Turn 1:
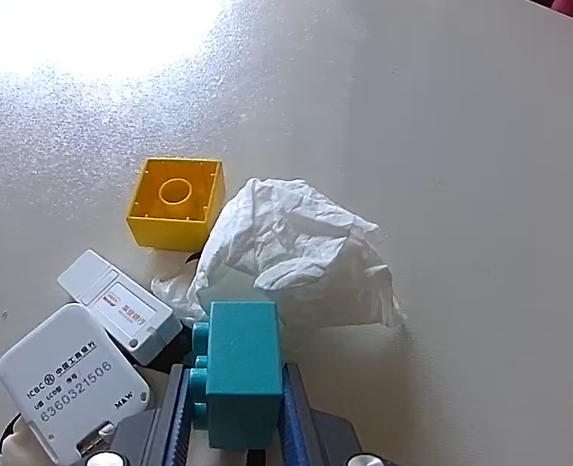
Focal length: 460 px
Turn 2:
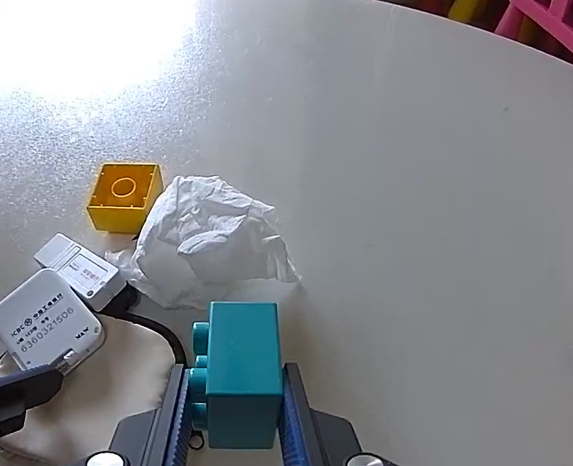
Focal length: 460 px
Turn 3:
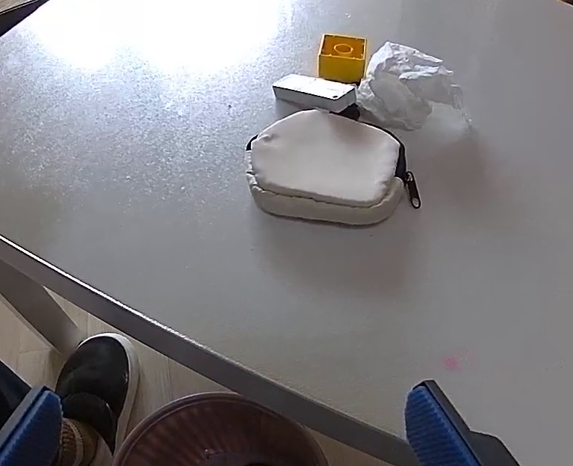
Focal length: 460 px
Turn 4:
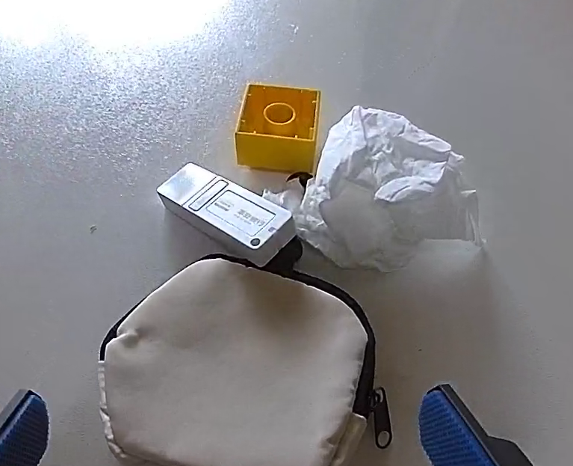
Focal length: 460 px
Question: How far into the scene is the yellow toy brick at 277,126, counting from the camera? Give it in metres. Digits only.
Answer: 0.18

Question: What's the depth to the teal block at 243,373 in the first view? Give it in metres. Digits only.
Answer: 0.11

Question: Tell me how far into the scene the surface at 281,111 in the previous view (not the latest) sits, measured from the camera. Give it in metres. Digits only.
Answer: 0.29

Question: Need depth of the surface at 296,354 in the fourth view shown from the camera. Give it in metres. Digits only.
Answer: 0.14

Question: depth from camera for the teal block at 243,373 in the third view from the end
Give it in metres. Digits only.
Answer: 0.11

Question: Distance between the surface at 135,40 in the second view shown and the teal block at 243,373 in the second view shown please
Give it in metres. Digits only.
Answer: 0.33

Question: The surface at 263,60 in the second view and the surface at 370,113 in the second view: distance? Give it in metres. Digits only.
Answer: 0.09

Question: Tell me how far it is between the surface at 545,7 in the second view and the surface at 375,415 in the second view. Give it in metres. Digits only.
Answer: 1.10

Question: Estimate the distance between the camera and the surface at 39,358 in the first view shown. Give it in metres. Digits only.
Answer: 0.13

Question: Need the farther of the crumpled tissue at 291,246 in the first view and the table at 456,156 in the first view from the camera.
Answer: table

